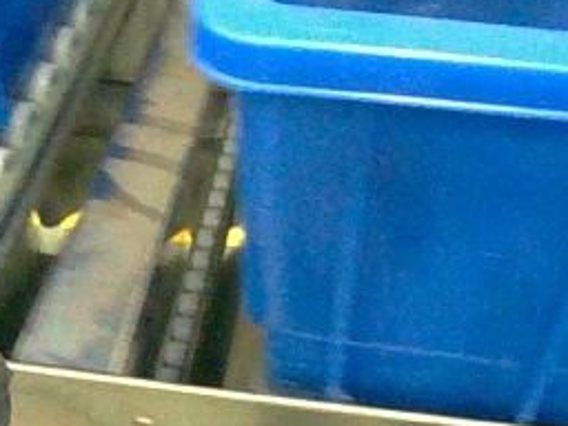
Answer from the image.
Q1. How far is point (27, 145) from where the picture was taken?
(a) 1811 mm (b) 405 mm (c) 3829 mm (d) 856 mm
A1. (b) 405 mm

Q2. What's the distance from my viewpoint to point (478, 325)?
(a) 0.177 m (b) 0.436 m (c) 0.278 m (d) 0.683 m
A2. (c) 0.278 m

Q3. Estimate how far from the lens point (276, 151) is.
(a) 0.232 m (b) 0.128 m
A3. (a) 0.232 m

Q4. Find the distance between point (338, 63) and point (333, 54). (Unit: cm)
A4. 0.2 cm.

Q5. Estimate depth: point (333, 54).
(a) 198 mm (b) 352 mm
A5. (a) 198 mm

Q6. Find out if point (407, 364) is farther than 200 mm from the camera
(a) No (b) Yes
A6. (b) Yes

